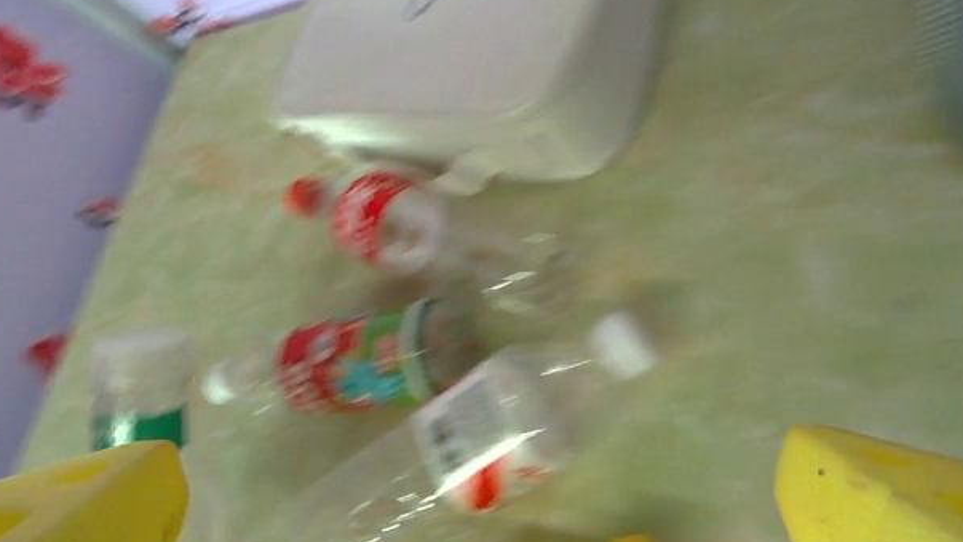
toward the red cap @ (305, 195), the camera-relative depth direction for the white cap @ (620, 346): farther
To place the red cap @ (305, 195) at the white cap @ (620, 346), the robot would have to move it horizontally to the right in the image.
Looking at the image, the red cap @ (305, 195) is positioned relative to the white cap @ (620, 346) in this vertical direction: up.
